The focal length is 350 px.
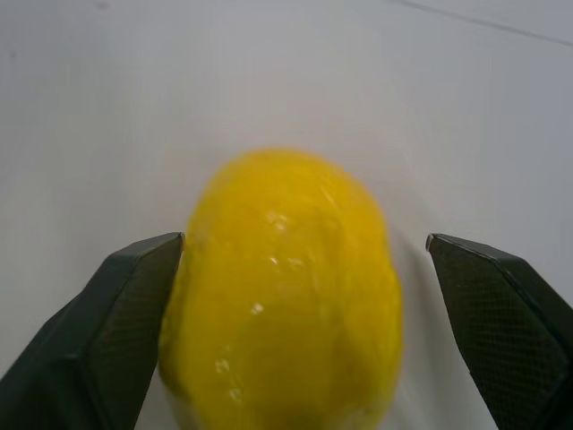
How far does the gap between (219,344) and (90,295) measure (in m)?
0.025

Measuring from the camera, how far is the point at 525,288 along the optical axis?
0.212 feet

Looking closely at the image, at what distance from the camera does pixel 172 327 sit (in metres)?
0.073

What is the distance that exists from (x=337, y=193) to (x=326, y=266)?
0.018 m

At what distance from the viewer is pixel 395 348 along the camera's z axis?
0.082 meters

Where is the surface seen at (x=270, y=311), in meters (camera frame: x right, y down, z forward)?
(-0.002, 0.018, 0.066)

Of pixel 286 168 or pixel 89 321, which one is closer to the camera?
pixel 89 321

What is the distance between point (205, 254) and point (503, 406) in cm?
6.6

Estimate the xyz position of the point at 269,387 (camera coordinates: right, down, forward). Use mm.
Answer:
(-2, 31, 63)

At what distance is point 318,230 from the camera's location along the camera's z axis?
7.3 centimetres

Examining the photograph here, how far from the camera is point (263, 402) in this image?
6.3cm

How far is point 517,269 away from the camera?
0.069m

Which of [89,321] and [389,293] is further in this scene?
[389,293]

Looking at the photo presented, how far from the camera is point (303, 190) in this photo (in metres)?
0.077

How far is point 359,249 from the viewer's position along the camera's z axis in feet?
0.253

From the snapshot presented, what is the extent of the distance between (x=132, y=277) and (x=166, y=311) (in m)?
0.013

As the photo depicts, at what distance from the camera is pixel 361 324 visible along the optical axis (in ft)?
0.234

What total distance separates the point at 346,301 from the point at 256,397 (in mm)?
24

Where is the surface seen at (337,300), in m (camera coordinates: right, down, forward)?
(0.011, 0.017, 0.069)

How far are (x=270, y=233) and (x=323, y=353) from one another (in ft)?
0.082
